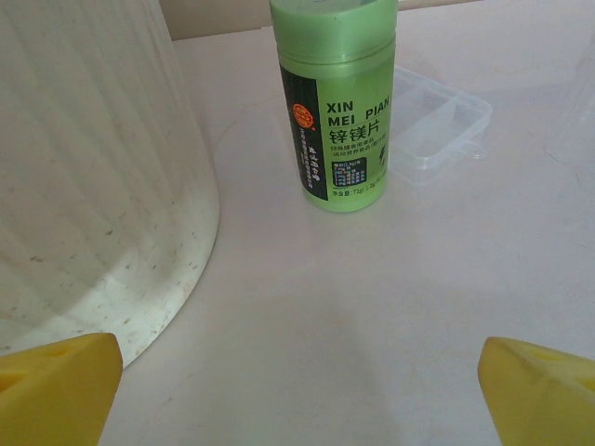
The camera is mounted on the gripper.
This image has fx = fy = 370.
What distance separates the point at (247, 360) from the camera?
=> About 6.2 inches.
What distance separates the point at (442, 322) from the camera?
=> About 6.2 inches.
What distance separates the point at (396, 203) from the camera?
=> About 8.0 inches.
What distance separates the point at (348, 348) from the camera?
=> About 6.1 inches.
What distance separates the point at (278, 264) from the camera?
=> About 7.4 inches.
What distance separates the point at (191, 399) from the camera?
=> About 6.0 inches.
